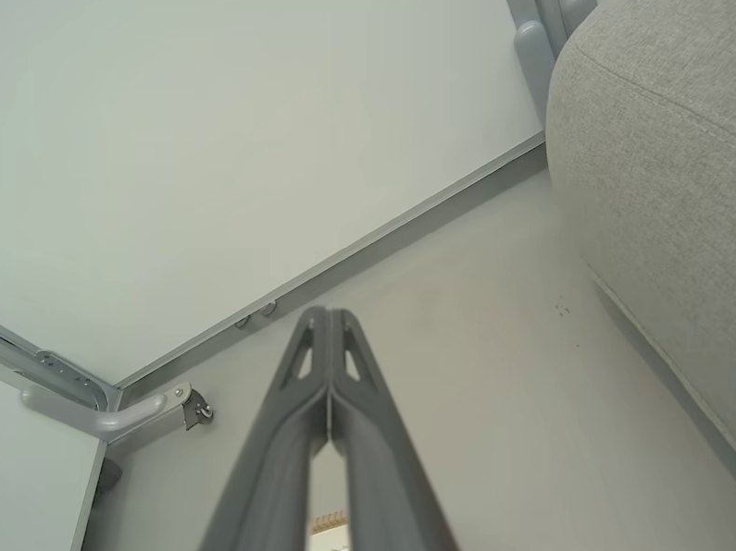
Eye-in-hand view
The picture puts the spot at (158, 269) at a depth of 74 centimetres.
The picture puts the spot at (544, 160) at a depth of 78 centimetres.
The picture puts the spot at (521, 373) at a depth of 57 centimetres.
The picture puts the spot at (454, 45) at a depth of 61 centimetres.
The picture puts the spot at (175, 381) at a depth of 93 centimetres.
